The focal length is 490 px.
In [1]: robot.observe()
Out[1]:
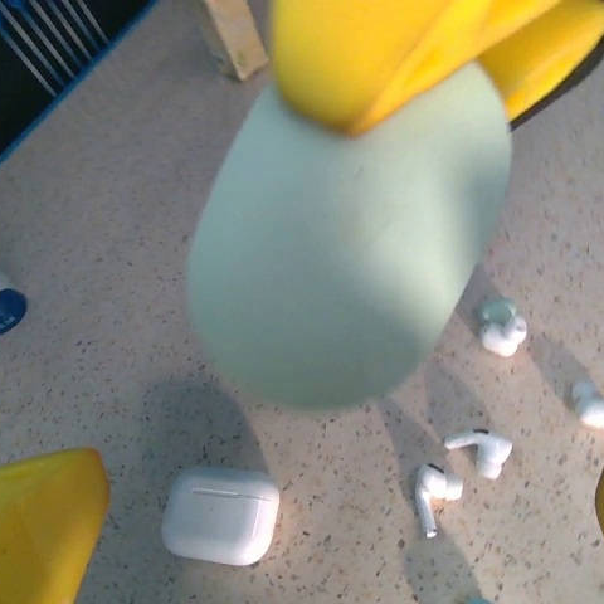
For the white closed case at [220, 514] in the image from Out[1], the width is six centimetres.
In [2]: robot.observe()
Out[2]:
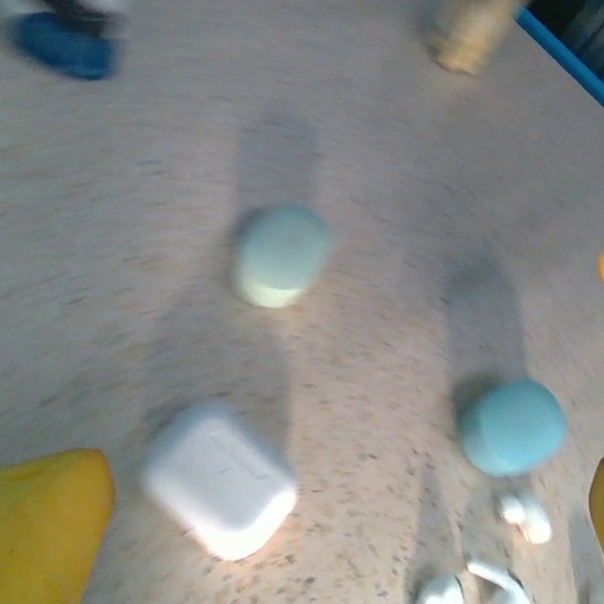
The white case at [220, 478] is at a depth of nineteen centimetres.
